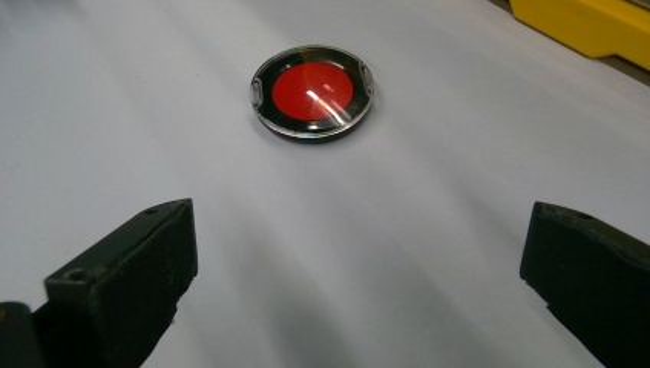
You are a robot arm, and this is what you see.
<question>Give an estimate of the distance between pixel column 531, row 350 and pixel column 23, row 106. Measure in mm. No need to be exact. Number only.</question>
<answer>261</answer>
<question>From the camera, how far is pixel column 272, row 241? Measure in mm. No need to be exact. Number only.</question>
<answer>135</answer>
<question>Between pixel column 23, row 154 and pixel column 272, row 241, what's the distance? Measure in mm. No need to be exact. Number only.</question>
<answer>135</answer>
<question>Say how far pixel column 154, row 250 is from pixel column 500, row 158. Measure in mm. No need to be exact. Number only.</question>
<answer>144</answer>
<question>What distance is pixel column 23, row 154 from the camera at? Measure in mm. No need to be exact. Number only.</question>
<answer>163</answer>
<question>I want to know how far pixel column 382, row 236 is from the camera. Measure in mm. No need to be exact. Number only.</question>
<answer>134</answer>
